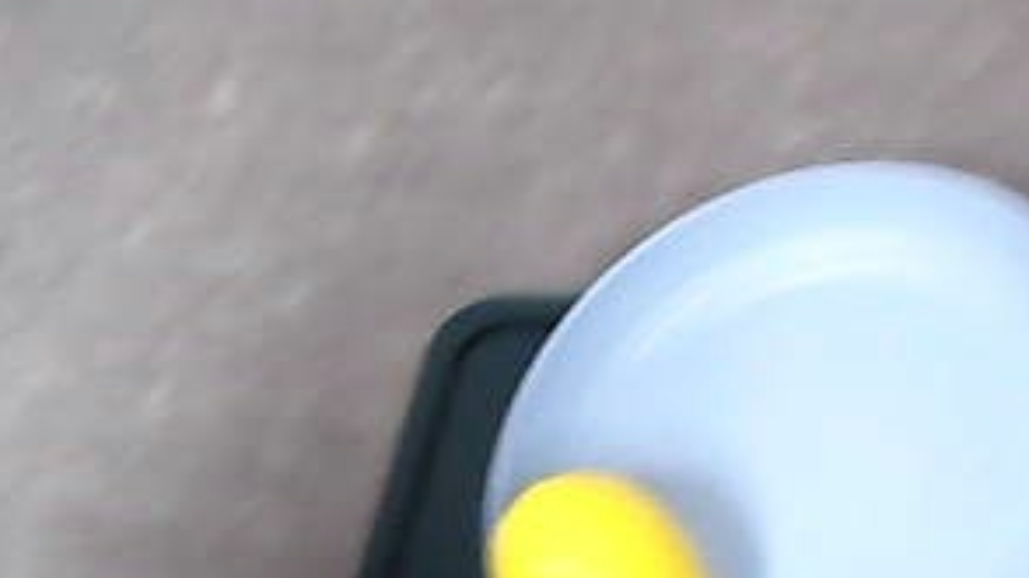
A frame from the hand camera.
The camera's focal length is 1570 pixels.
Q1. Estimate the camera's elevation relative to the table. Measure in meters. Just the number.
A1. 0.435

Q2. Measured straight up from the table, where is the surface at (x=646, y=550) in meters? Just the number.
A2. 0.054

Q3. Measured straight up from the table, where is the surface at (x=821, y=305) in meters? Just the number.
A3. 0.016

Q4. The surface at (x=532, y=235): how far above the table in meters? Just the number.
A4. 0.000

